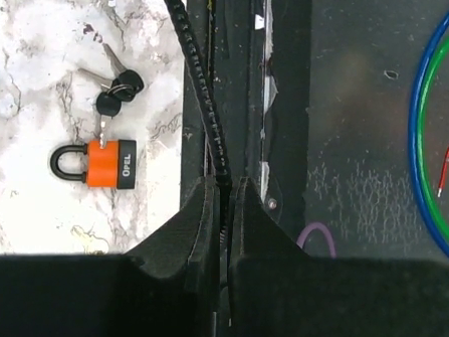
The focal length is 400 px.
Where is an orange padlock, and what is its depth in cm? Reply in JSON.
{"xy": [114, 162], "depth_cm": 35.4}
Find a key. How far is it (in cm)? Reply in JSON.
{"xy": [108, 105], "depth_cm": 36.2}
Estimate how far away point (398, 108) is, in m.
0.541
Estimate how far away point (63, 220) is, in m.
0.357
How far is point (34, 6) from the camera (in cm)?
33.9
